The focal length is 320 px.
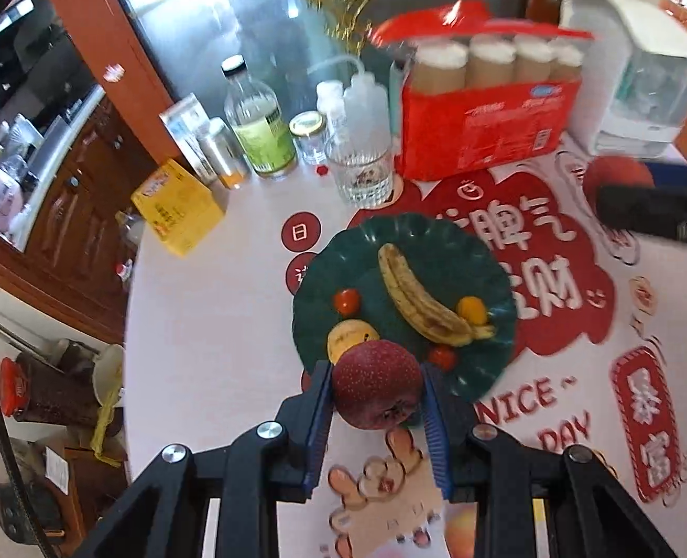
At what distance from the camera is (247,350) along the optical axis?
1.197 feet

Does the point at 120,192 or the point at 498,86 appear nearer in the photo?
the point at 498,86

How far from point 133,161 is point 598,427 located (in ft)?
6.609

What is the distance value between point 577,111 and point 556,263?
0.927 feet

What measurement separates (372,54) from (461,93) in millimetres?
214

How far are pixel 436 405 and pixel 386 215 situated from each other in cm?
35.0

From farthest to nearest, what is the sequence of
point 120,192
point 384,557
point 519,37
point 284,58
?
point 120,192
point 284,58
point 519,37
point 384,557

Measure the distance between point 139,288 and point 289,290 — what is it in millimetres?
268

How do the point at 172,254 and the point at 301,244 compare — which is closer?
the point at 301,244

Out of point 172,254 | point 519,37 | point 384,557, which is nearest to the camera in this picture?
point 384,557

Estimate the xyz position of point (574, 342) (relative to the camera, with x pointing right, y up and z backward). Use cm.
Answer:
(26.4, -7.2, -29.6)

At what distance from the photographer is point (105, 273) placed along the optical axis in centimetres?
109.4

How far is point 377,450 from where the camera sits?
29.2 cm

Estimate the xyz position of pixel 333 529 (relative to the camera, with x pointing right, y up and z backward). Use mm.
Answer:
(-17, -258, -260)

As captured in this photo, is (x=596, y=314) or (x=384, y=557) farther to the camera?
(x=596, y=314)

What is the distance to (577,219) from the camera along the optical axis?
1.184 ft

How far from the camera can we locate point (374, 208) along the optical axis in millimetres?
421

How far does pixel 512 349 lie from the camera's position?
286 mm

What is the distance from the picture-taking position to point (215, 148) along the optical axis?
417mm

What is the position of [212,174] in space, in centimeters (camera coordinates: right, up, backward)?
(-22.1, 17.4, -48.9)

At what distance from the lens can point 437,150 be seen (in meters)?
0.366

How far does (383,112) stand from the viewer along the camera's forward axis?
39.5cm

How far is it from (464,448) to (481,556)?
3.2cm
